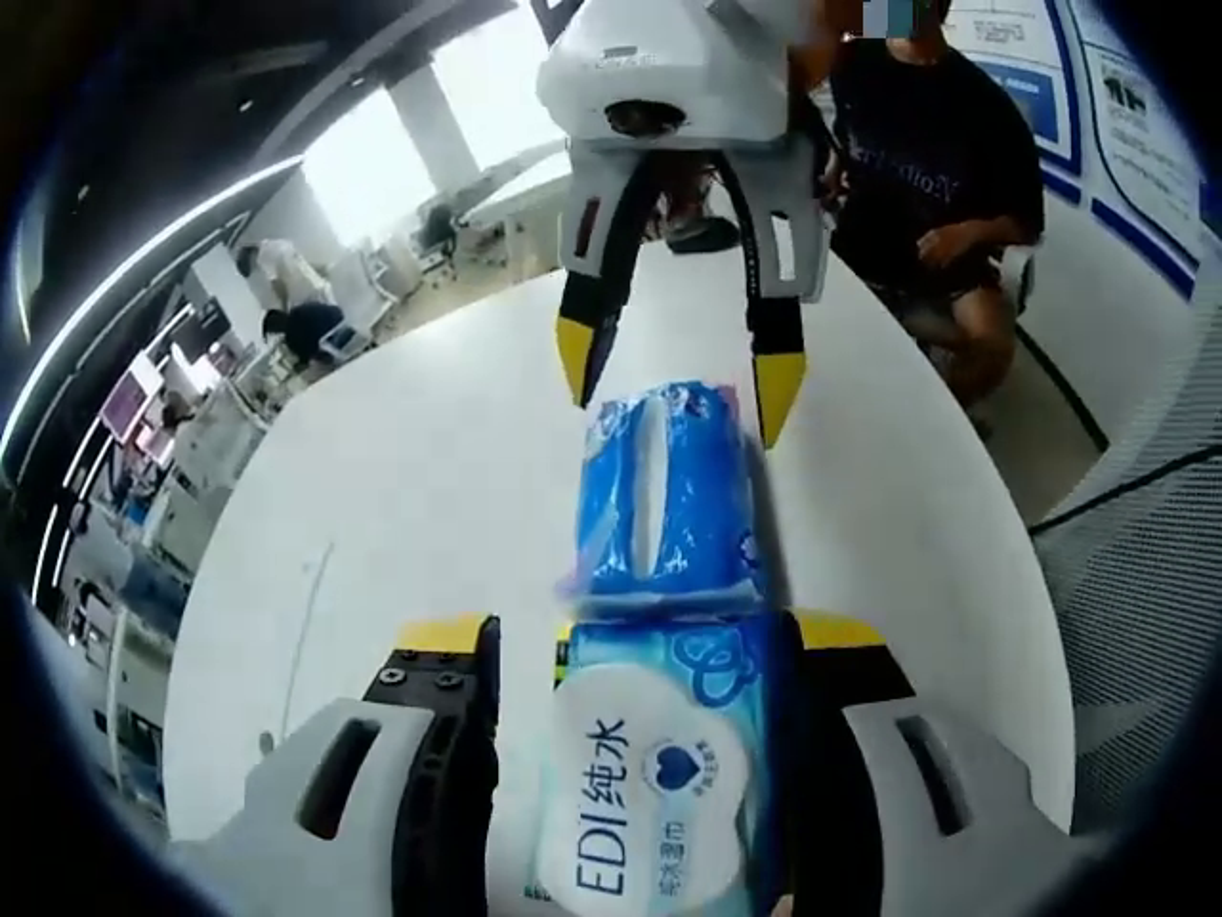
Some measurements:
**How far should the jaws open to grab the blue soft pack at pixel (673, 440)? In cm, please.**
8.2 centimeters

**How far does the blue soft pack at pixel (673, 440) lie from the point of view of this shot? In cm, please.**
19.5 centimeters

